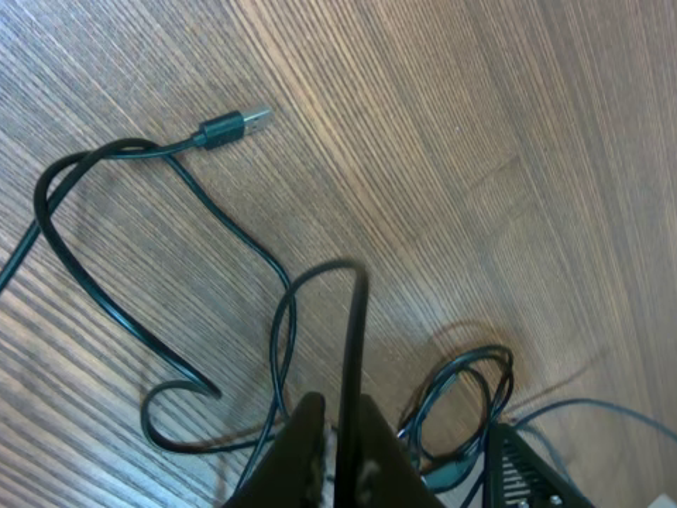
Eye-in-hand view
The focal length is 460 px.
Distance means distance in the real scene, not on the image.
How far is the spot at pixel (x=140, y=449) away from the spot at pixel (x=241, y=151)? Around 15.5 cm
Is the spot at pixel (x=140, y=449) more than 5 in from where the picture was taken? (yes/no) Yes
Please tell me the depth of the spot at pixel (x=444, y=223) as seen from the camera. Around 26.1 cm
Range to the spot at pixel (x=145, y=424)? Around 22.3 cm
